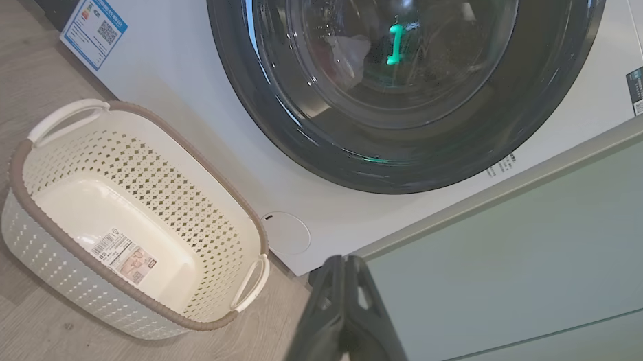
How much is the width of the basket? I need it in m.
0.295 metres.
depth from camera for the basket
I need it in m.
0.522 metres.
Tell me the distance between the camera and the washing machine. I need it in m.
0.510 metres.
